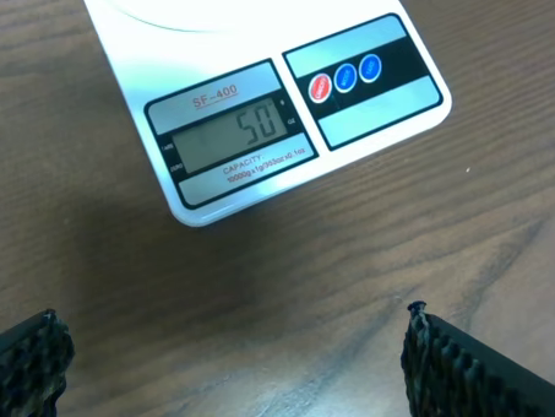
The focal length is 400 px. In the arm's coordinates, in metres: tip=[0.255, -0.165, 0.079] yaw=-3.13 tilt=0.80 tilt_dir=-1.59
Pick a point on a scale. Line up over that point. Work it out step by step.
Scale: pixel (277, 72)
Going straight down, the gripper lands at: (226, 337)
Offset right in the image ≈ 0.022 m
Offset up in the image ≈ 0.124 m
Image right, in the arm's axes = (cos(yaw), sin(yaw)) = (cos(-3.13), sin(-3.13)) = (-1.000, -0.012)
Image up, in the arm's axes = (-sin(yaw), cos(yaw)) = (0.012, -1.000)
Move = offset right × image right + offset up × image up = 0.022 × (-1.000, -0.012) + 0.124 × (0.012, -1.000) = (-0.021, -0.124) m
Goal = tip + move = (0.255, -0.165) + (-0.021, -0.124) = (0.234, -0.289) m
Distance to move = √((-0.021)² + (-0.124)²) = 0.126 m
Lined up before moving (within 0.02 m)? 0.126 ≥ 0.02, so no
